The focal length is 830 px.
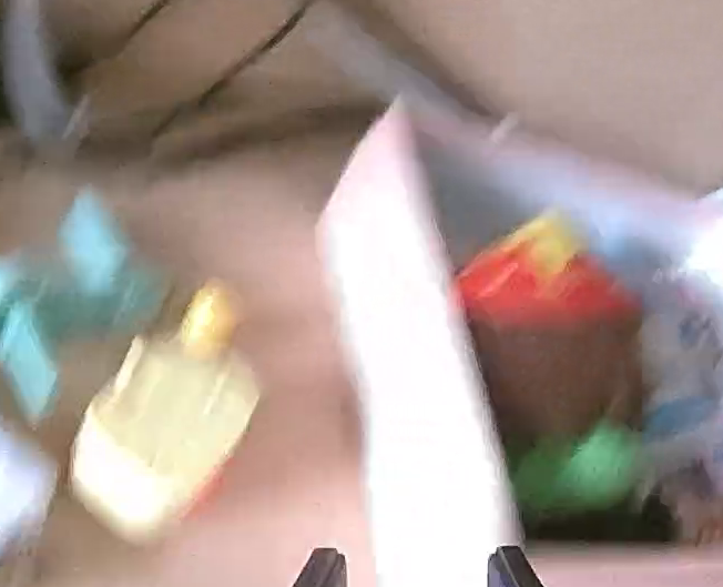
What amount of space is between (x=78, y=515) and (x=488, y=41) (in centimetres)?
27.0

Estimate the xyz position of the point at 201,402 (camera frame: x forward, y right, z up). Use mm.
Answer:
(241, -47, -31)

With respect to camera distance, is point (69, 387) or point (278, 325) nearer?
point (69, 387)

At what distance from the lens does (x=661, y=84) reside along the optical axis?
0.39 m

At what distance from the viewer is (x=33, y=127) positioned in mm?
278

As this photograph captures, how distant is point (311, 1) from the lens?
33.2cm

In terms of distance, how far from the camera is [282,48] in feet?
1.19

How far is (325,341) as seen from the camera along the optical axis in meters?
0.31

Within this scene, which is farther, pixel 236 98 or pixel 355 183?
pixel 236 98

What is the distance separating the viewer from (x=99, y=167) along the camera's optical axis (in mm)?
328

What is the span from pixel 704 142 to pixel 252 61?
0.783 ft

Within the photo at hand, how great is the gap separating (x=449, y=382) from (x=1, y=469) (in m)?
0.13

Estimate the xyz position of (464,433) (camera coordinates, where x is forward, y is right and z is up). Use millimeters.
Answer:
(231, 28, -39)

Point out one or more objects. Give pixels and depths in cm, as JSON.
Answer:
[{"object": "red-and-yellow packet", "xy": [540, 283], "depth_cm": 24.7}, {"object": "pink box", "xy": [413, 400], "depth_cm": 26.2}, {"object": "yellow toy", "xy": [169, 433], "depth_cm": 22.9}, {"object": "teal toy", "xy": [58, 311], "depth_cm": 24.7}]

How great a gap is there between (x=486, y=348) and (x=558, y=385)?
2.4 cm

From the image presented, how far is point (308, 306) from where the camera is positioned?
1.059 ft

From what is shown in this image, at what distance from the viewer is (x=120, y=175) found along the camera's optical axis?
12.99 inches

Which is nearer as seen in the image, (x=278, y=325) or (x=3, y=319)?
(x=3, y=319)
